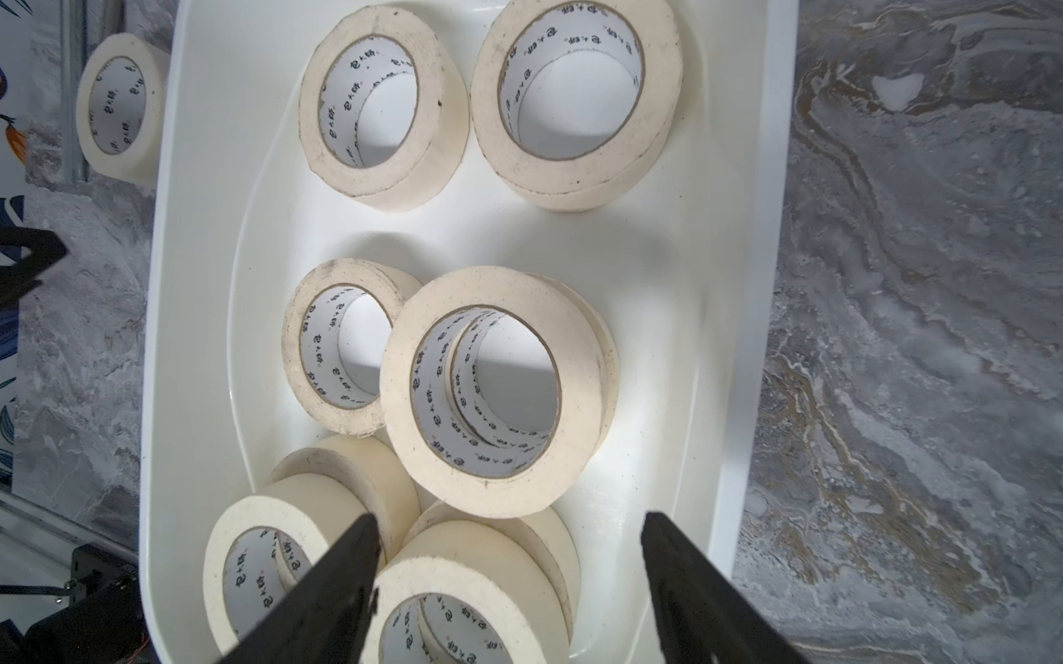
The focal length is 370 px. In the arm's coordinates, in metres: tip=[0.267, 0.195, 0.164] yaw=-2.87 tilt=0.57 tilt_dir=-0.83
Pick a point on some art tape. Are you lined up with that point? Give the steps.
Art tape: at (496, 468)
Where the gripper would land: (565, 449)
Error right in the picture: about -0.037 m
Error up in the picture: about -0.015 m
Picture right, in the arm's axes = (cos(yaw), sin(yaw)) = (cos(-2.87), sin(-2.87)) = (-0.963, -0.268)
Picture up, in the arm's axes = (-sin(yaw), cos(yaw)) = (0.268, -0.963)
Move = error right * picture right + error up * picture up = -0.037 * (-0.963, -0.268) + (-0.015) * (0.268, -0.963) = (0.032, 0.024) m
Target = tip + move = (0.267, 0.195) + (0.032, 0.024) = (0.299, 0.219) m
Length of the move = sqrt(0.032^2 + 0.024^2) = 0.040 m
Lined up (within 0.02 m)? 0.040 >= 0.02, so no
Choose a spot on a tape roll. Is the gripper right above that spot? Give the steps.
Tape roll: at (382, 45)
Where the gripper would land: (565, 449)
Error right in the picture: about -0.129 m
Error up in the picture: about 0.233 m
Picture right, in the arm's axes = (cos(yaw), sin(yaw)) = (cos(-2.87), sin(-2.87)) = (-0.963, -0.268)
Picture up, in the arm's axes = (-sin(yaw), cos(yaw)) = (0.268, -0.963)
Move = error right * picture right + error up * picture up = -0.129 * (-0.963, -0.268) + 0.233 * (0.268, -0.963) = (0.187, -0.190) m
Target = tip + move = (0.267, 0.195) + (0.187, -0.190) = (0.454, 0.005) m
Length of the move = sqrt(0.187^2 + (-0.190)^2) = 0.267 m
Lined up (within 0.02 m)? 0.267 >= 0.02, so no
